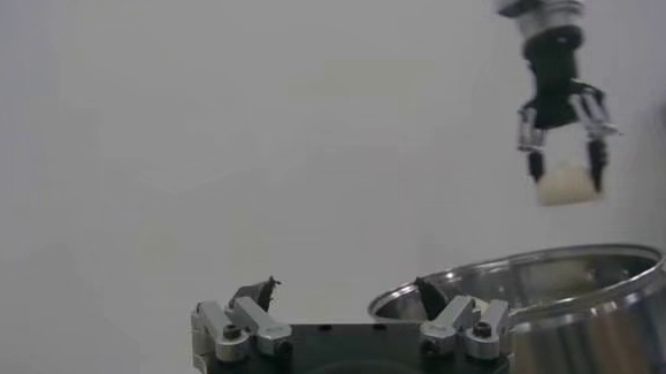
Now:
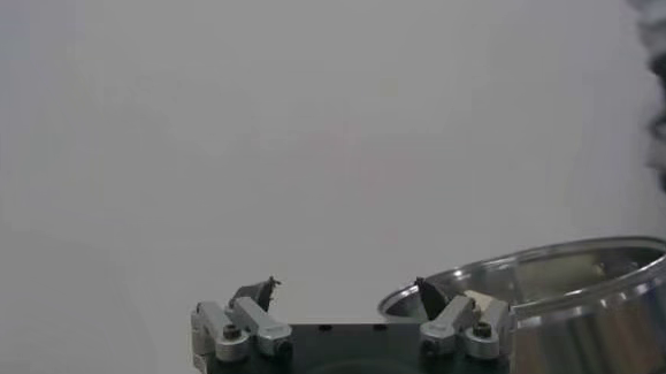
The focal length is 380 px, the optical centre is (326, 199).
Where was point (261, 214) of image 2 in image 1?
[255, 210]
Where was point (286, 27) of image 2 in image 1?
[286, 21]
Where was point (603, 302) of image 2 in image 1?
[593, 310]
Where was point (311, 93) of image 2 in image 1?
[308, 90]
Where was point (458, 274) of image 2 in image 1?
[449, 276]
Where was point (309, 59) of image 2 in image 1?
[308, 55]
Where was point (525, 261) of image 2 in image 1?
[517, 265]
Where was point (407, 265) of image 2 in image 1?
[400, 265]
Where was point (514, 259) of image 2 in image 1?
[507, 263]
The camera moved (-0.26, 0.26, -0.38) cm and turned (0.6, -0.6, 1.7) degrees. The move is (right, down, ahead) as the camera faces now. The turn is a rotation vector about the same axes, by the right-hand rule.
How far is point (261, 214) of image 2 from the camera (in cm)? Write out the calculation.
Match in image 1: (255, 210)
Lens distortion: small
Corrected for the turn = (255, 210) rotated by (-0.6, 0.6, -1.7) degrees = (259, 216)
Disparity in x = 259 − 261 = -2 px, too small to triangulate
Depth ≈ 67.6 cm
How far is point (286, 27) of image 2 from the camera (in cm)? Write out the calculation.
Match in image 1: (286, 21)
Lens distortion: small
Corrected for the turn = (286, 21) rotated by (-0.6, 0.6, -1.7) degrees = (285, 27)
Disparity in x = 285 − 286 = -1 px, too small to triangulate
Depth ≈ 71.9 cm
